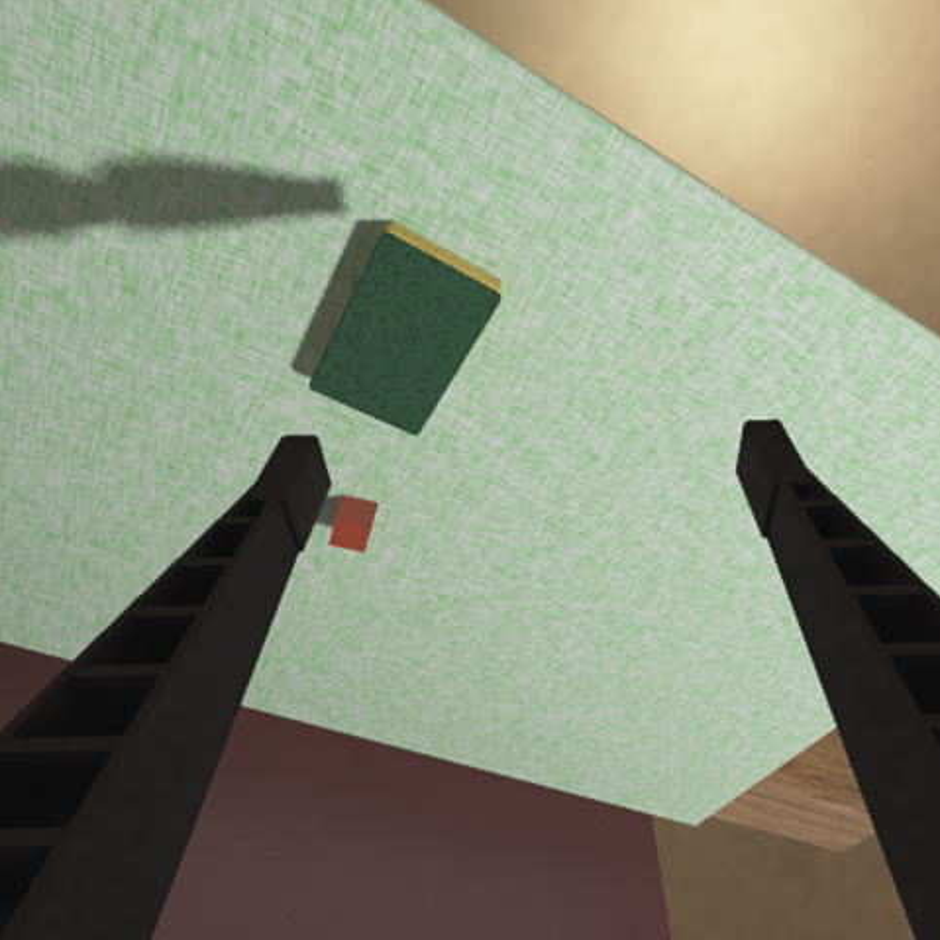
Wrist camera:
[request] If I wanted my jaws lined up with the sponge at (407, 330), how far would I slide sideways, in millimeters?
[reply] 71 millimeters left.
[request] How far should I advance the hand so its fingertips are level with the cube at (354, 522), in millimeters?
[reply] About 184 millimeters.
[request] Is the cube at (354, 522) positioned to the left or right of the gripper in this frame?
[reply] Left.
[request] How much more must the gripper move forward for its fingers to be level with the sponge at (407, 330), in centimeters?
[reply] About 18.5 centimeters.
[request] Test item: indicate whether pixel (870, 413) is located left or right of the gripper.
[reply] Right.
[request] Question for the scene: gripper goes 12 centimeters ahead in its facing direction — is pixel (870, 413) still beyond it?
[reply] Yes.
